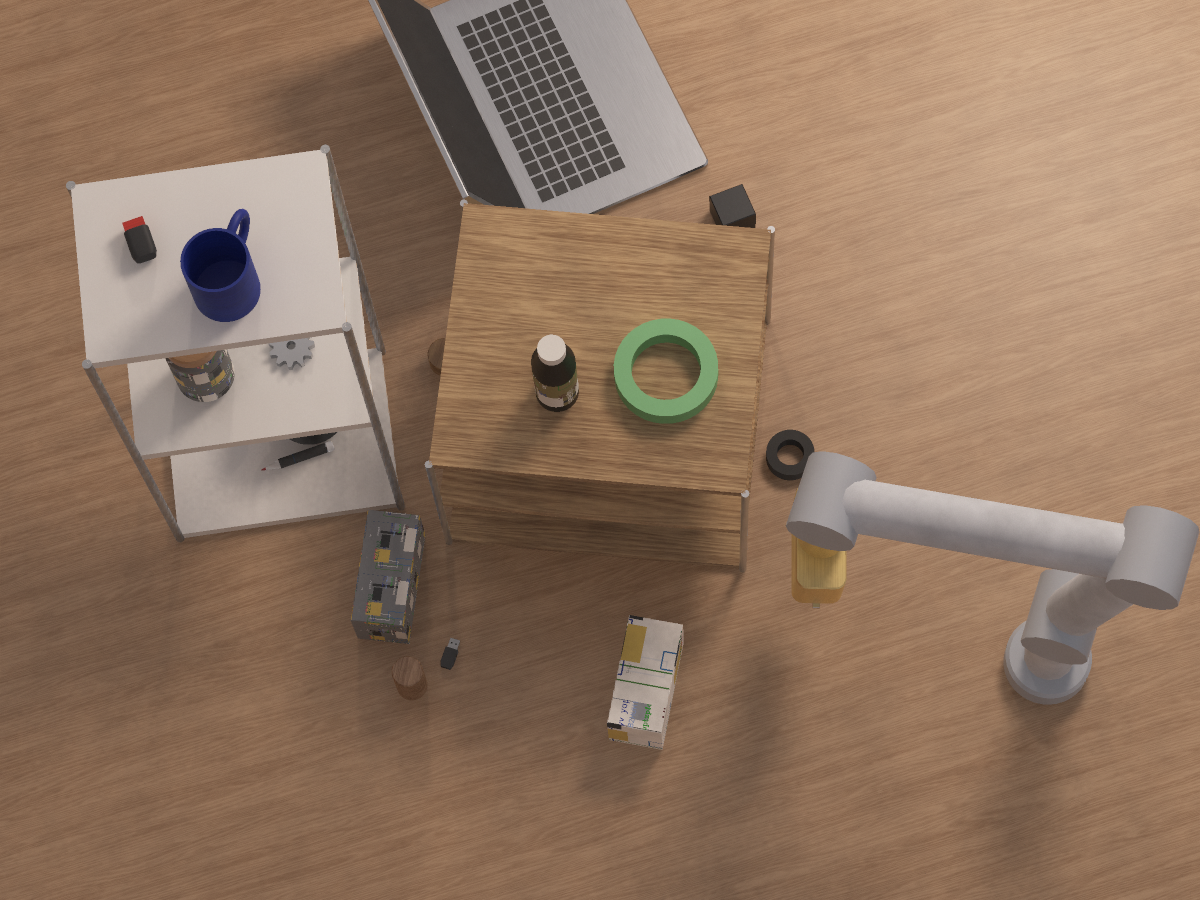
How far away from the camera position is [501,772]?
3.491 metres

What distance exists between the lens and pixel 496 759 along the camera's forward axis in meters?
3.496

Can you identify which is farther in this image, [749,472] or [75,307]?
[75,307]

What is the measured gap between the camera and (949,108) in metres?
3.748

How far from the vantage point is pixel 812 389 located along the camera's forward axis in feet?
11.917

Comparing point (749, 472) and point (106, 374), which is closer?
point (749, 472)

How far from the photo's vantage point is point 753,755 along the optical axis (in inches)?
137.29

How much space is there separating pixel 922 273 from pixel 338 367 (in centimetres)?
75.9

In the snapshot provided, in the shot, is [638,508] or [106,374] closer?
[638,508]

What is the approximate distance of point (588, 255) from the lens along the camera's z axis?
3402 millimetres

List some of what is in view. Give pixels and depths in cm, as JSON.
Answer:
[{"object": "box", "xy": [388, 576], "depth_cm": 349.3}]

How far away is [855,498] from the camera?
10.431 feet

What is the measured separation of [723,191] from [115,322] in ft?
2.930

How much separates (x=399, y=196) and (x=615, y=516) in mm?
551

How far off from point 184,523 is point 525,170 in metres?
0.598

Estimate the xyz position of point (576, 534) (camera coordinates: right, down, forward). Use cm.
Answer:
(-2.7, 9.9, 357.1)

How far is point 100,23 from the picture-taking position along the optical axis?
12.557ft

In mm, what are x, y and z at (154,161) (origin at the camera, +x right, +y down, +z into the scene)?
(-547, -354, 3761)
